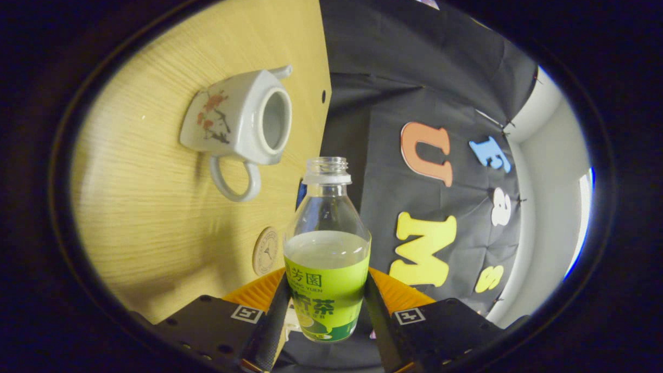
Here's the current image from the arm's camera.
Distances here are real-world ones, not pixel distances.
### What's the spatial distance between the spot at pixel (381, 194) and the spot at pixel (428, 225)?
approx 24.2 cm

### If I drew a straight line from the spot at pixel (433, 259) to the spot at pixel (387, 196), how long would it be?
I'd say 35.7 cm.

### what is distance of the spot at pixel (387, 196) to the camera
Maybe 61.1 cm.

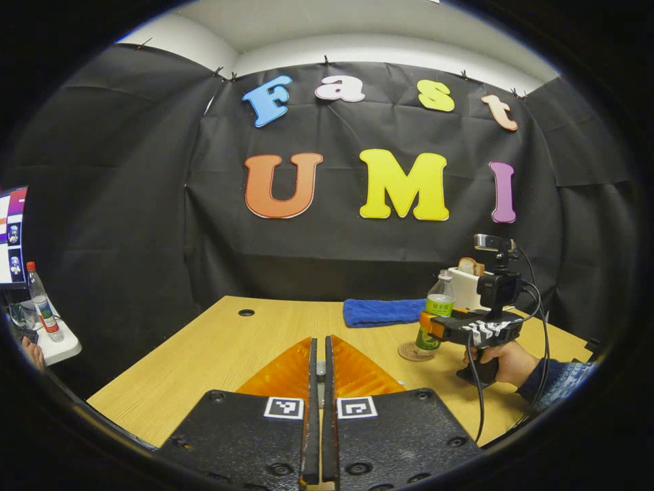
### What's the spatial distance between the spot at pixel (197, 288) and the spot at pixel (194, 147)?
approx 71.0 cm

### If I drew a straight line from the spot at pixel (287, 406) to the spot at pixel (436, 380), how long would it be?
I'd say 39.3 cm.

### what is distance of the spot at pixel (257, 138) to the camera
Maybe 79.9 cm.

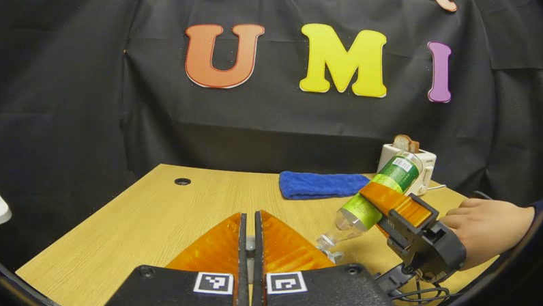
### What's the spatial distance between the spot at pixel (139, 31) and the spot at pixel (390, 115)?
approx 108.2 cm

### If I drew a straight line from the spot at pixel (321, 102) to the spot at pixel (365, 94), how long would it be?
I'd say 17.7 cm.

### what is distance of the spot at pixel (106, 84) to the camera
Maybe 59.9 cm.

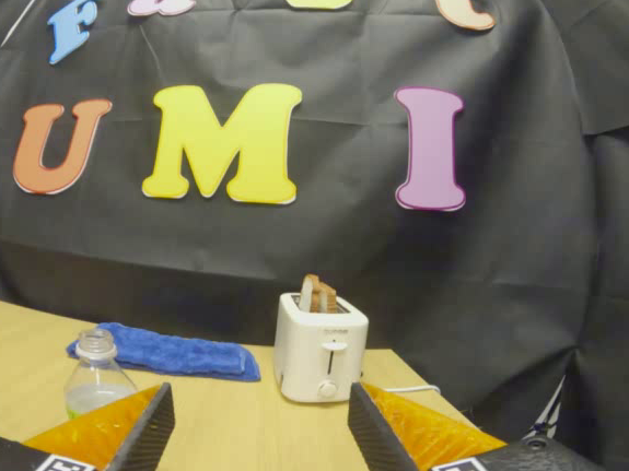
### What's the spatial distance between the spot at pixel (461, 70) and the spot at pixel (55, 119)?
approx 104.6 cm

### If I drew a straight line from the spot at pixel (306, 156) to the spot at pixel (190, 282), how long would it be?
I'd say 37.5 cm.

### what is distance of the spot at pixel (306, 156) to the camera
Maybe 68.7 cm.

